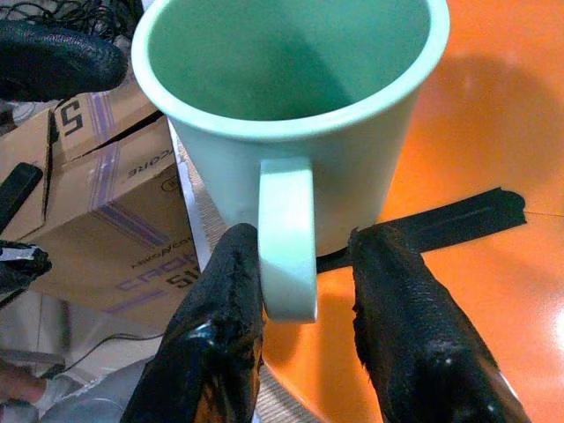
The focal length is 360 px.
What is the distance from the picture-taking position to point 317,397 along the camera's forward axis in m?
0.13

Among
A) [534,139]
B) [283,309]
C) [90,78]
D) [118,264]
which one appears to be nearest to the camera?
[283,309]

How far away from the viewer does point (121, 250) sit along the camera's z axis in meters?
0.60

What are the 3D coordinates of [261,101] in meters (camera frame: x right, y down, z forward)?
(-0.009, -0.047, 0.159)

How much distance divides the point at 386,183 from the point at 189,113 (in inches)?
2.81

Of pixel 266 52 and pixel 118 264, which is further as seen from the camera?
pixel 118 264

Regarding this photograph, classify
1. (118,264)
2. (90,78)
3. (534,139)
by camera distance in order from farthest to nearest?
(118,264) → (534,139) → (90,78)

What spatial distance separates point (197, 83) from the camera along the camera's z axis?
125 mm

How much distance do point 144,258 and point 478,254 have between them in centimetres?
59.6

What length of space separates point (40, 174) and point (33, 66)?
0.58m

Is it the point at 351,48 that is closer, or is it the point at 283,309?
the point at 283,309

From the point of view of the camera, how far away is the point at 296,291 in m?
0.08

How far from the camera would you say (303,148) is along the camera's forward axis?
0.08m

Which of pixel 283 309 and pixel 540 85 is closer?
pixel 283 309

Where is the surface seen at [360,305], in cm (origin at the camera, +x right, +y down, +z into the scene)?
(1.8, 2.3, 8.2)

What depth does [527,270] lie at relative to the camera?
4.97 inches

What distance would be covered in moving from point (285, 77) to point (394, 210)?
73 mm

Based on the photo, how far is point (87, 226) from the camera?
0.54 meters

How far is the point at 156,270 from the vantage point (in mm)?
671

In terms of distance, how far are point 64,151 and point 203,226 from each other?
0.56m

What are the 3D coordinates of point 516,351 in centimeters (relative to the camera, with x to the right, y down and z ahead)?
(7.7, 4.7, 11.6)

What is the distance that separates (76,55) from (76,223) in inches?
19.11

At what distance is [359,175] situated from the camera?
95 millimetres
